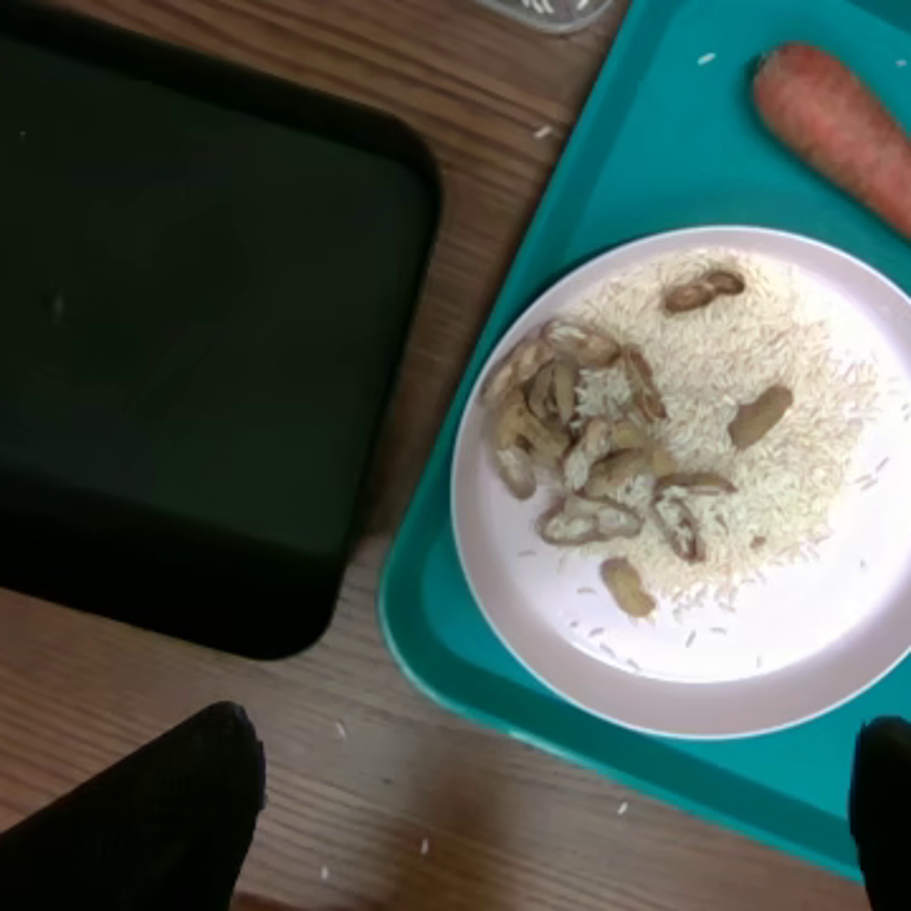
end-effector offset to the carrot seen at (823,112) (cm; positive means right and up and forward)	8.3, 5.6, 20.6
fingertip-to-round plate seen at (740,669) distance (cm)	24.1
